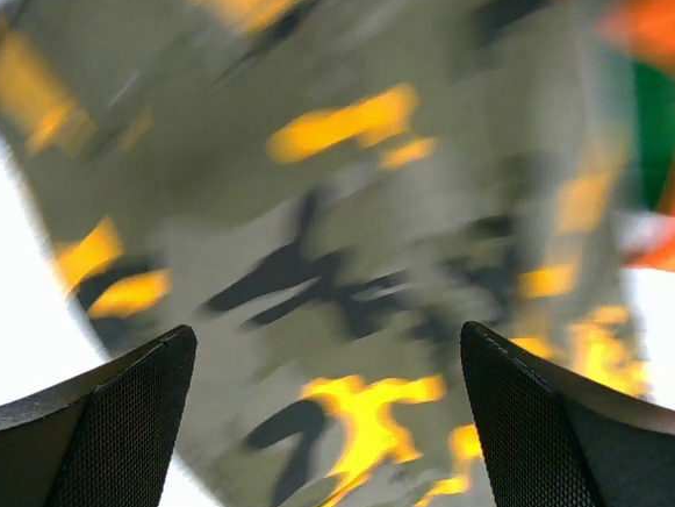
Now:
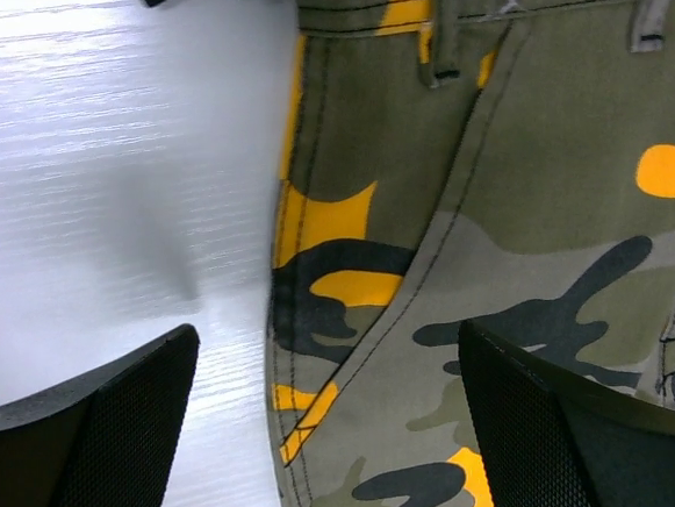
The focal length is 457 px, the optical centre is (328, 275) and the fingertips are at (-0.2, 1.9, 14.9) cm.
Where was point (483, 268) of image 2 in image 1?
[224, 241]
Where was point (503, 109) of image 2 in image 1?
[173, 135]
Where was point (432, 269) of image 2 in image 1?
[185, 255]
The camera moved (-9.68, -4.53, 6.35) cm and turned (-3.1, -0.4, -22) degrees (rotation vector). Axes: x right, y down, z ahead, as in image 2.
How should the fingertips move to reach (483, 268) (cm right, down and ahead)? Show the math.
Same point in image 1: (224, 241)
Lens distortion: small
Without the rotation = (224, 241) rotated by (3.1, 0.4, 22) degrees = (252, 180)
Shift in x = 252 - 483 = -231 px
Pixels from centre = 252 - 328 = -76 px
Depth = (focal length * move right - pixels from centre * move ahead) / shift = (457 * (-9.68) - (-76) * 6.35) / (-231) = (-4423.76 - (-482.6)) / (-231) = -3941.16 / (-231) = 17.1 cm
Right of the camera = (x - centre x) * depth / focal length = (483 - 328) * 17.1 / 457 = 5.8 cm
Down from the camera = (y - centre y) * depth / focal length = (268 - 275) * 17.1 / 457 = -0.3 cm
Offset = (right, down, depth) - fingertips = (5.8, -0.3, 17.1) - (-0.2, 1.9, 14.9) = (6.0, -2.2, 2.2) cm
Is that point where the fingertips would close? no
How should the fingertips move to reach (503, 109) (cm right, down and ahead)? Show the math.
Same point in image 1: (173, 135)
Lens distortion: small
Without the rotation = (173, 135) rotated by (3.1, 0.4, 22) degrees = (243, 60)
Shift in x = 243 - 503 = -260 px
Pixels from centre = 243 - 328 = -85 px
Depth = (focal length * move right - pixels from centre * move ahead) / shift = (457 * (-9.68) - (-85) * 6.35) / (-260) = (-4423.76 - (-539.75)) / (-260) = -3884.01 / (-260) = 14.9 cm
Right of the camera = (x - centre x) * depth / focal length = (503 - 328) * 14.9 / 457 = 5.7 cm
Down from the camera = (y - centre y) * depth / focal length = (109 - 275) * 14.9 / 457 = -5.4 cm
Offset = (right, down, depth) - fingertips = (5.7, -5.4, 14.9) - (-0.2, 1.9, 14.9) = (5.9, -7.3, 0.0) cm
Is that point where the fingertips would close? no
